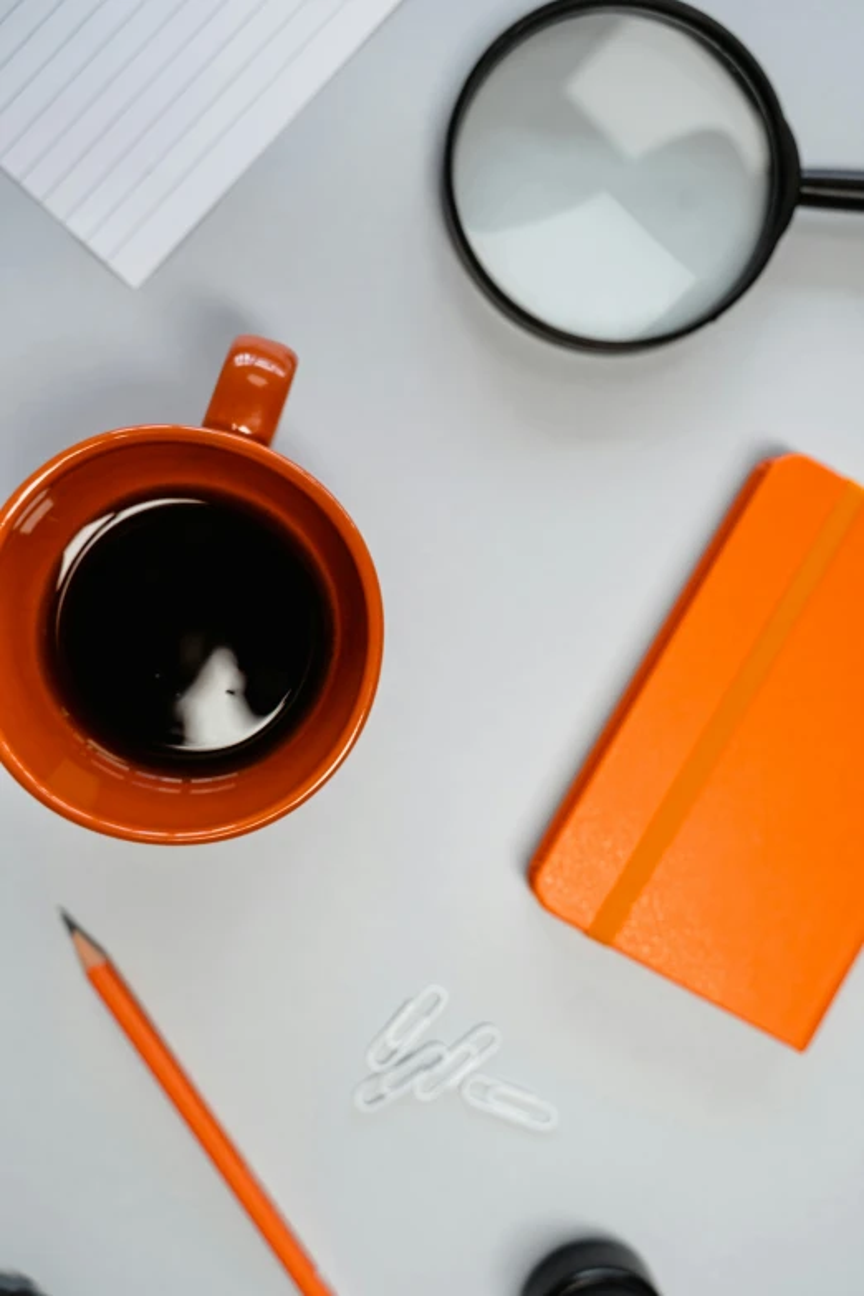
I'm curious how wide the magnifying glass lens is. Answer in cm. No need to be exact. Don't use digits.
Eight centimetres
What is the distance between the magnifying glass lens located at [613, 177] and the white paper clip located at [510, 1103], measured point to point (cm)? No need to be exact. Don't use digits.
Twenty-three centimetres
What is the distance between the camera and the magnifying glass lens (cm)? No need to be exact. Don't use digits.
Thirty-four centimetres
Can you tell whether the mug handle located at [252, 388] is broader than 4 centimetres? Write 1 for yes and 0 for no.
0
